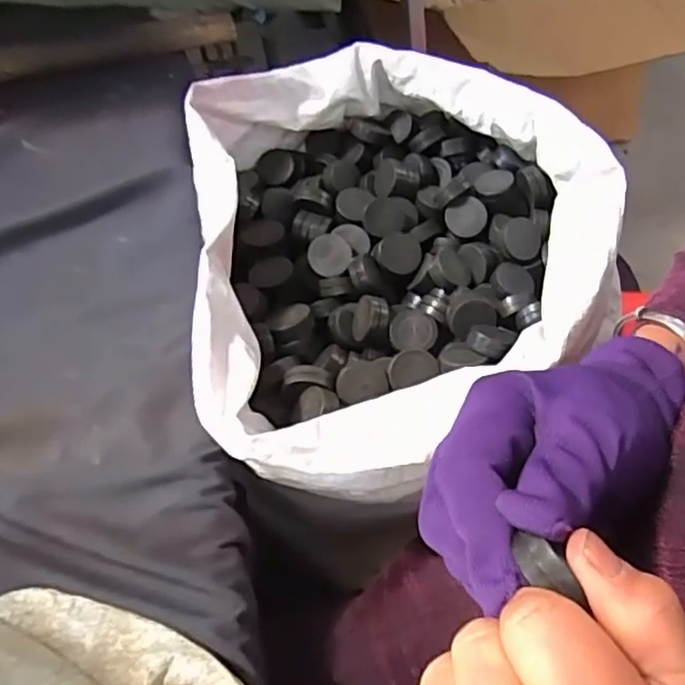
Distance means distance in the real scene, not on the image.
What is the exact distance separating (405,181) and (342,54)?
0.125 meters

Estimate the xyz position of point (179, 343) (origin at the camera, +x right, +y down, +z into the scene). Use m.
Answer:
(-0.093, -0.001, 0.426)

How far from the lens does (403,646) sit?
14.25 inches

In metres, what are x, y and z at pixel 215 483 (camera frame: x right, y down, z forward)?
(-0.061, 0.074, 0.367)

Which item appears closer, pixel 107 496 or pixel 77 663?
pixel 77 663

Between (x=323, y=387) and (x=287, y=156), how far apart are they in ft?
0.819

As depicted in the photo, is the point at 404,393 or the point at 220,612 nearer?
the point at 220,612

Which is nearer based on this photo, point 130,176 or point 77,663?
point 77,663

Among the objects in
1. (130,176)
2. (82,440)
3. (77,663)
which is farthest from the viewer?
(130,176)

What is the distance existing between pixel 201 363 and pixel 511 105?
0.307m

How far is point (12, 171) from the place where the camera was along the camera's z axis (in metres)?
0.550

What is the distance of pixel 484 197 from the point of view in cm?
47.8

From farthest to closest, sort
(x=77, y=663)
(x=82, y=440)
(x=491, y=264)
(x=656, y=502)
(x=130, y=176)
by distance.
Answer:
(x=130, y=176), (x=491, y=264), (x=82, y=440), (x=77, y=663), (x=656, y=502)

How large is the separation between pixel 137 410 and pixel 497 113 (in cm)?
33.9

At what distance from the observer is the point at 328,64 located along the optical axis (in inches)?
21.16

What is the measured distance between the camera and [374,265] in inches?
18.61

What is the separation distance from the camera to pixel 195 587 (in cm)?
33.3

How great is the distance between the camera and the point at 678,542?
0.209 metres

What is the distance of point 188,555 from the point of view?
34.5cm

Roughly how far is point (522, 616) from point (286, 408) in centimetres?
28.0

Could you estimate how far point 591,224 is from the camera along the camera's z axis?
0.411 m

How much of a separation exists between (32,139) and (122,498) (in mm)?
355

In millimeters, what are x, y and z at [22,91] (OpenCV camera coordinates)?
(-260, -218, 604)
